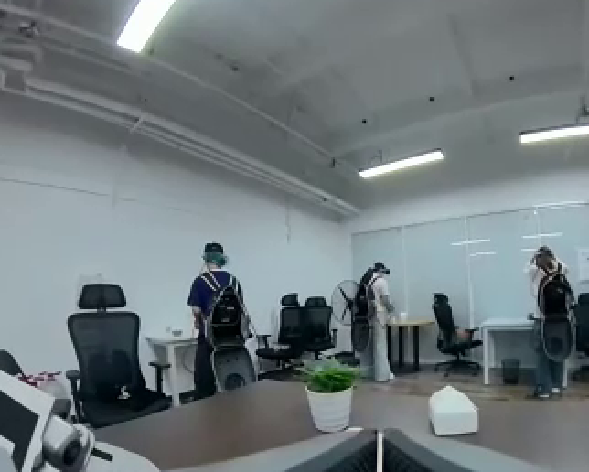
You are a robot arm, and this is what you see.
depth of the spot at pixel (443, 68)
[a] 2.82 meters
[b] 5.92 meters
a
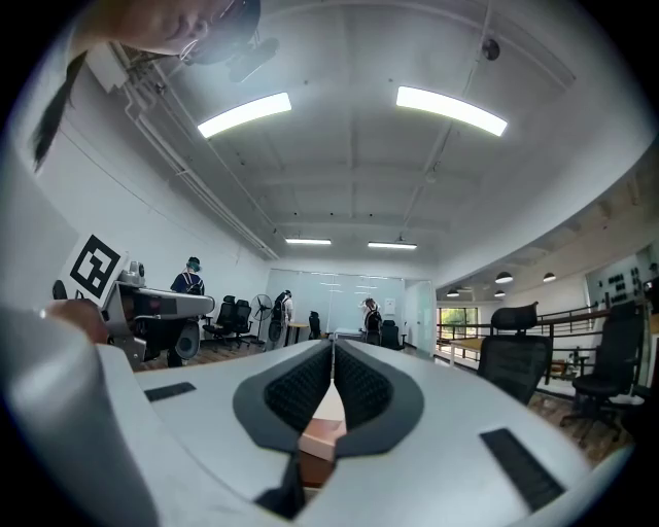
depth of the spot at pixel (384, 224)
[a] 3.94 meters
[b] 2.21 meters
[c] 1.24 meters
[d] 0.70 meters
a
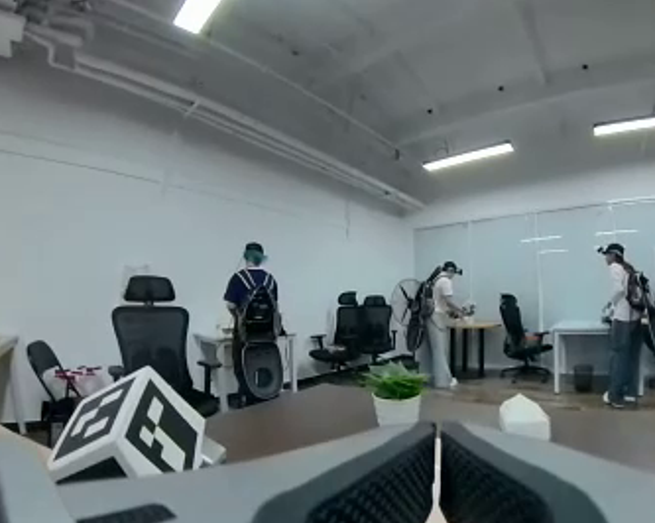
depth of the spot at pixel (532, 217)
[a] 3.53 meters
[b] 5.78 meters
a
